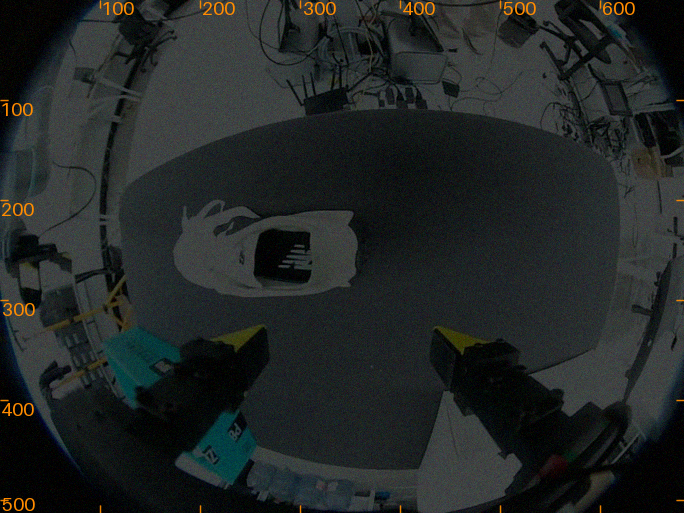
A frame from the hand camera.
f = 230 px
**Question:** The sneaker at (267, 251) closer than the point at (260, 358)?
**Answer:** No

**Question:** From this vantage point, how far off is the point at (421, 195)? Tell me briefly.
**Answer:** Depth: 25.4 cm.

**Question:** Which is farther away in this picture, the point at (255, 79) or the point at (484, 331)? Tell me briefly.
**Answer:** The point at (255, 79), I'd say.

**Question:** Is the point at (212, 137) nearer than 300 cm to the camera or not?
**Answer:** Yes

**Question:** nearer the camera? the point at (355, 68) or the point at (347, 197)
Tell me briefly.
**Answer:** It's the point at (347, 197).

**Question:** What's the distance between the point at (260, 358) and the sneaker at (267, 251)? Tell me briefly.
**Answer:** approx 16.5 cm

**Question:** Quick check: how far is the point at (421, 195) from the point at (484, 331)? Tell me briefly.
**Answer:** Just about 20.8 cm.

